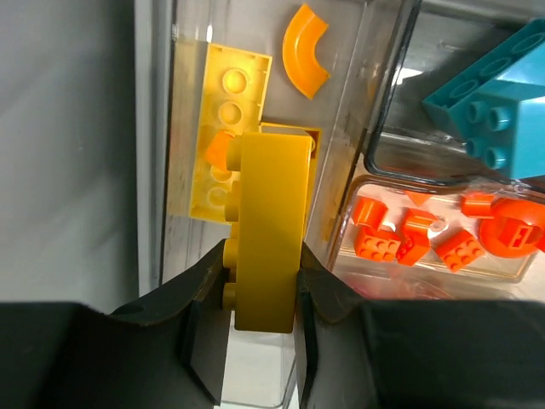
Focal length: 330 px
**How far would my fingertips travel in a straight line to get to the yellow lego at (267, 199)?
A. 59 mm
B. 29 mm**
A.

